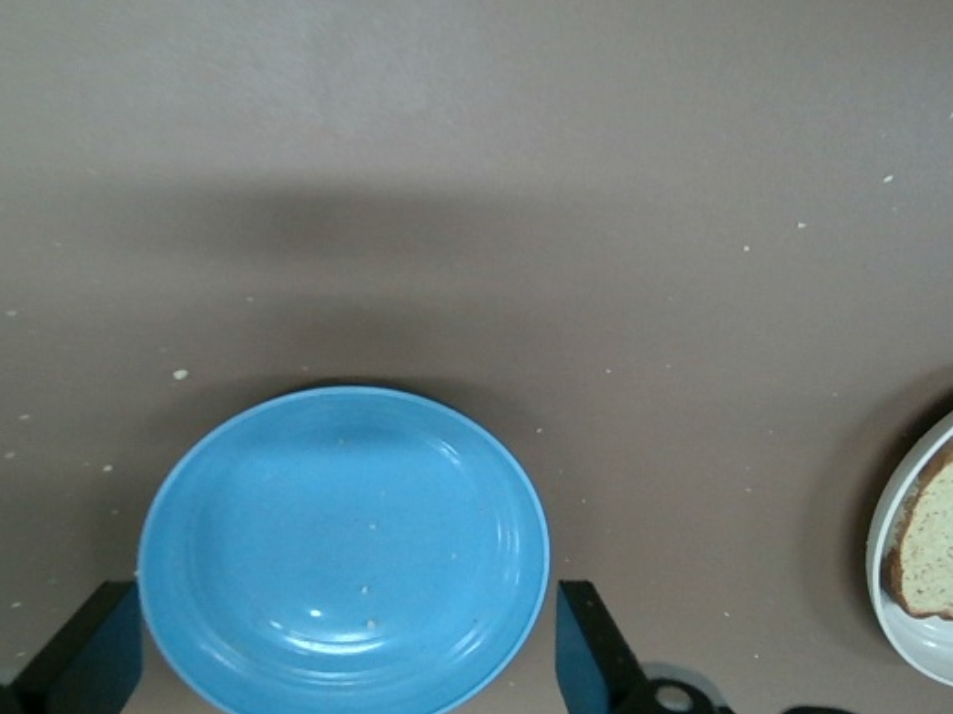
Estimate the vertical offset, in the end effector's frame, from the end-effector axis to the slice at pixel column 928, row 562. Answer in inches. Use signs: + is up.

-3.4

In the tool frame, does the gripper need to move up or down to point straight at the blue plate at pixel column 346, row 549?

down

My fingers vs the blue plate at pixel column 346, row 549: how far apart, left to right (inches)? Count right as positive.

-0.6

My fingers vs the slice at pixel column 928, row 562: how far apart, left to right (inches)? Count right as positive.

+12.0

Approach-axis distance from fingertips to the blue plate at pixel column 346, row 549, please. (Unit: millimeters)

191

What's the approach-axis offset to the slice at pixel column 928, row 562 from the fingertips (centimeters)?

21.5

